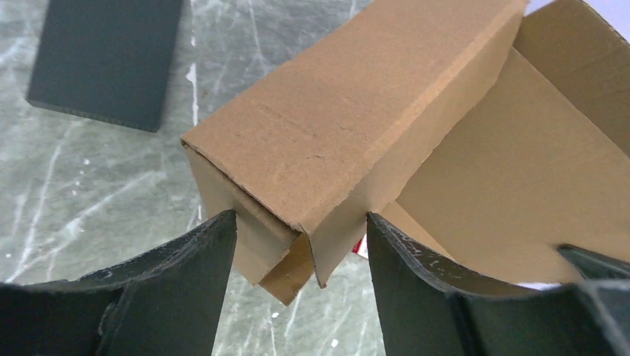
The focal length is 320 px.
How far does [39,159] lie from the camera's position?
0.908 feet

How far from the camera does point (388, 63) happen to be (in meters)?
0.148

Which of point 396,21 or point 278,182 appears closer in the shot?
point 278,182

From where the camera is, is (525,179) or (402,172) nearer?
(402,172)

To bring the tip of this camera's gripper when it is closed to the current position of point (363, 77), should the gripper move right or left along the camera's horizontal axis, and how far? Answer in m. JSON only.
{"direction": "right", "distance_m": 0.028}

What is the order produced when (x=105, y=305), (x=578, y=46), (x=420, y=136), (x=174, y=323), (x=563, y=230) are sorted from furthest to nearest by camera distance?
1. (x=563, y=230)
2. (x=578, y=46)
3. (x=420, y=136)
4. (x=174, y=323)
5. (x=105, y=305)

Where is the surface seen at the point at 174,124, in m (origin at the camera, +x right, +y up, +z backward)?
(-0.147, 0.058, -0.338)

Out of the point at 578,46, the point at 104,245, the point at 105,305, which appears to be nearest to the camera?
the point at 105,305

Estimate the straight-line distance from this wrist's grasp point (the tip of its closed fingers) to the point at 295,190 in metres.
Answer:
0.037

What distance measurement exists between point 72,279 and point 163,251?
0.267m

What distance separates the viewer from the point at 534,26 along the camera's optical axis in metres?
0.180

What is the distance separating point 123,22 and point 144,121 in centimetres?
9.2

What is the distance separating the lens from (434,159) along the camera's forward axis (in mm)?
305

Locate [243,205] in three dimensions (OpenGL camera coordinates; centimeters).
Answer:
(-2.7, -1.0, -12.3)

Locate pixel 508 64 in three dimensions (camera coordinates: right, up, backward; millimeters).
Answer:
(125, 75, -204)

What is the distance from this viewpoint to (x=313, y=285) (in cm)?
42.4

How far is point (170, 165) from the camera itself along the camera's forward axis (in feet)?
1.096

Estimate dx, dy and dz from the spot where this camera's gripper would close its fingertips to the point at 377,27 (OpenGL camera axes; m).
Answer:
(0.039, 0.096, -0.014)

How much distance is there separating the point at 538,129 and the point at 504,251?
158 mm

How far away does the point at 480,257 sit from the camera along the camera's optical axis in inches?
14.27

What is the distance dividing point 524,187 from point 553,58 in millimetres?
109

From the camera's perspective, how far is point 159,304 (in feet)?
0.245

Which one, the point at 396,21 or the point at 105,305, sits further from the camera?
the point at 396,21

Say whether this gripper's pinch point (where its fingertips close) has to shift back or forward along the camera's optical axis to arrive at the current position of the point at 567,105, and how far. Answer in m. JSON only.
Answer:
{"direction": "forward", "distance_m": 0.047}

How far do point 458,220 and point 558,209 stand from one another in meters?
0.103

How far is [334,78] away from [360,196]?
0.181 ft

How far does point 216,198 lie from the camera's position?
0.142 metres
